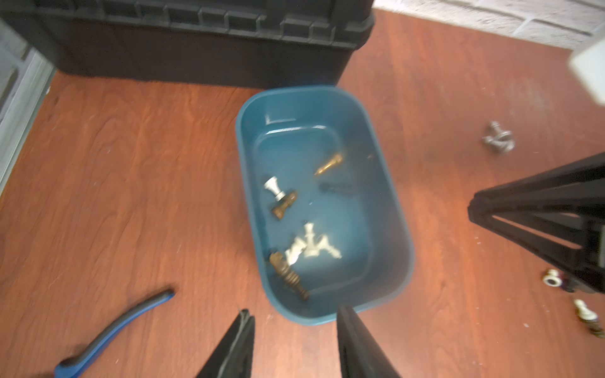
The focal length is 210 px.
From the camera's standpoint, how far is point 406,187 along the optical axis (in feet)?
1.066

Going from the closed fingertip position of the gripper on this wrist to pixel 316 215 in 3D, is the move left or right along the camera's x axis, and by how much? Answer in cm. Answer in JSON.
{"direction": "right", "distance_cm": 2.4}

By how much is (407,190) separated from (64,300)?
0.440m

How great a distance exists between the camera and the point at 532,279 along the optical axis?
312 millimetres

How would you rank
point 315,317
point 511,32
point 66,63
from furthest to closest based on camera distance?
point 511,32
point 66,63
point 315,317

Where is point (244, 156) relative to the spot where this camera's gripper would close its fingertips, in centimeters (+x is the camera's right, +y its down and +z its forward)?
(-5.9, -8.6, 13.2)

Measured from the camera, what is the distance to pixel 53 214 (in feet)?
0.800

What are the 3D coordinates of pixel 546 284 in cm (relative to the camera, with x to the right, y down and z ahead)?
(36.9, 12.8, 31.3)

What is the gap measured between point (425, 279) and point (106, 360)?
37.9cm

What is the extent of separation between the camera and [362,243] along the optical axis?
0.283m

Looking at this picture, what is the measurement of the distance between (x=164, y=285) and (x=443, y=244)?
0.371m

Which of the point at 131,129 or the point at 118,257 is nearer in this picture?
the point at 118,257

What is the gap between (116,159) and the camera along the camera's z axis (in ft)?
0.891

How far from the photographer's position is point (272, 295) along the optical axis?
0.637 ft

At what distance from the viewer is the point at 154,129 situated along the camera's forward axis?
0.952 feet

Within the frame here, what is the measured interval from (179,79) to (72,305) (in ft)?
0.939

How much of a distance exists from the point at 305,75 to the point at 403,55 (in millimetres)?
242

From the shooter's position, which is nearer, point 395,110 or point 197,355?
point 197,355

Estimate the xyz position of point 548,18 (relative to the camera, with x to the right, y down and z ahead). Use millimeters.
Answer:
(575, -377, 487)

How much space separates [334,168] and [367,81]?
18.1 centimetres

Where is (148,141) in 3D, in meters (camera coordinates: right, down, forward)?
(-0.203, -0.065, 0.284)

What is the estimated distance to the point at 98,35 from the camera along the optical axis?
0.759 feet

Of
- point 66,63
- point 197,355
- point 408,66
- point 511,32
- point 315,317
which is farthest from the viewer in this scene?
point 511,32

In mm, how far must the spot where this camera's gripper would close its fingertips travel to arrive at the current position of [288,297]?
156

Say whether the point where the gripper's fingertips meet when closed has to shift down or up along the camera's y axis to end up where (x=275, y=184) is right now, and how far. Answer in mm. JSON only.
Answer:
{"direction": "up", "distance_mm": 60}

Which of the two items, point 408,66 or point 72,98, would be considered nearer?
point 72,98

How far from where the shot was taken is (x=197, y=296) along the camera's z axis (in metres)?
0.241
